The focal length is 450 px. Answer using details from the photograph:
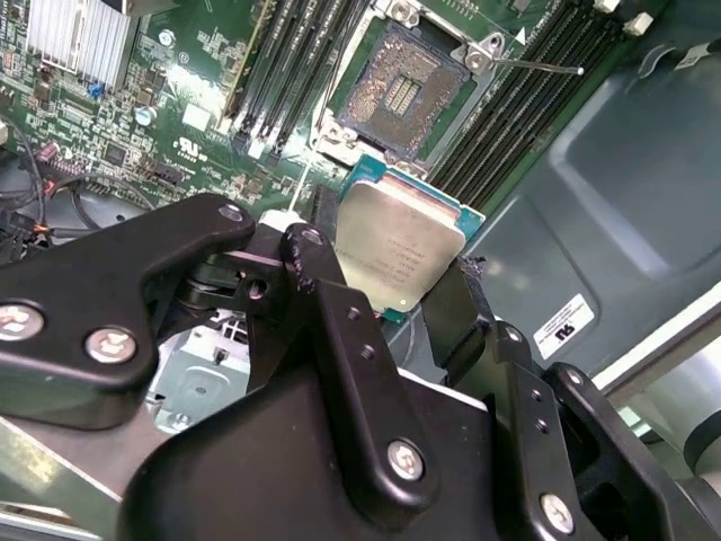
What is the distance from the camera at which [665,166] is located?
186 mm

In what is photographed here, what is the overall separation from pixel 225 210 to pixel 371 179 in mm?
49

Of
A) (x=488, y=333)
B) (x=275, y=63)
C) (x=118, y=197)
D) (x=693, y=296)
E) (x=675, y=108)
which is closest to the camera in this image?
(x=488, y=333)

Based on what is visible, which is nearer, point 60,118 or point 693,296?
point 693,296

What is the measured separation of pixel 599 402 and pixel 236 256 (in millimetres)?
93

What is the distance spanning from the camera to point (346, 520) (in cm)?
5.7

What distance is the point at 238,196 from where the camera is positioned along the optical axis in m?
0.282

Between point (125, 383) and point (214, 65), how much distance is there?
22.3cm

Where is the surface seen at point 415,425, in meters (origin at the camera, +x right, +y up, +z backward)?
(0.009, -0.024, -0.068)

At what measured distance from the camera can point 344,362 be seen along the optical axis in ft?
0.237

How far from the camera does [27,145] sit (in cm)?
25.5

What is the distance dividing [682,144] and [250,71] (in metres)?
0.207

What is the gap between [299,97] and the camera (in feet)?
0.796

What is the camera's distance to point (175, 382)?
0.263 metres

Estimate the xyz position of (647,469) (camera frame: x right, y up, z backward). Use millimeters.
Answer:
(60, -42, -92)

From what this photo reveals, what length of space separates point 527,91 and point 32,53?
0.866 feet

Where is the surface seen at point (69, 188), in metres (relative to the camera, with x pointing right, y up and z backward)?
(-0.180, 0.049, -0.274)

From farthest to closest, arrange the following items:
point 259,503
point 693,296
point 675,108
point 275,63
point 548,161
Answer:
point 548,161 → point 275,63 → point 675,108 → point 693,296 → point 259,503

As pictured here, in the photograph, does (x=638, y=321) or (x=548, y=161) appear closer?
(x=638, y=321)

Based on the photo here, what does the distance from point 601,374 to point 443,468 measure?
111 millimetres

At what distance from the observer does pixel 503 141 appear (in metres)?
0.258

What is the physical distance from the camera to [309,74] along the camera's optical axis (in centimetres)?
23.7

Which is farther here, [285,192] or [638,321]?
[285,192]
